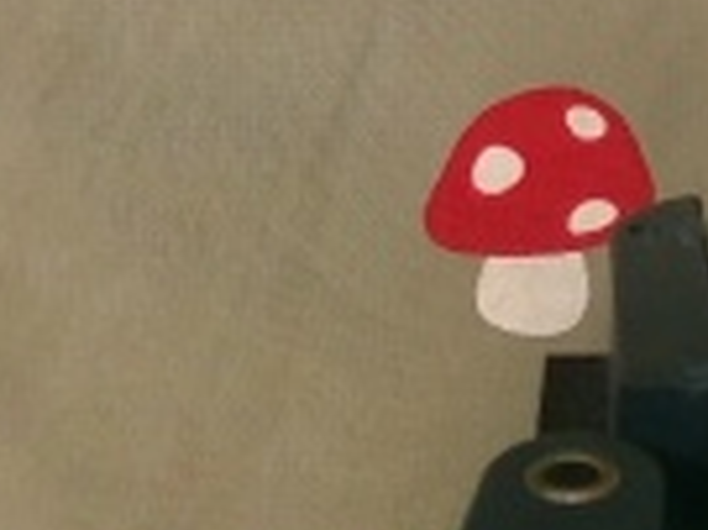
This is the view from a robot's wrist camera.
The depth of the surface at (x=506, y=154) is 5.6in.
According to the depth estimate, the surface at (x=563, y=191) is 5.3in from the camera.
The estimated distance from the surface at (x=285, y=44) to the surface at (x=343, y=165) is 1.0in.
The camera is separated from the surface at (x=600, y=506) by 2.7in.
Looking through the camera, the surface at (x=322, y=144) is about 6.2in away.
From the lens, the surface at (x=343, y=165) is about 6.0in away.
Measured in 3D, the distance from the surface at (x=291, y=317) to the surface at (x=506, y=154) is 1.3in.
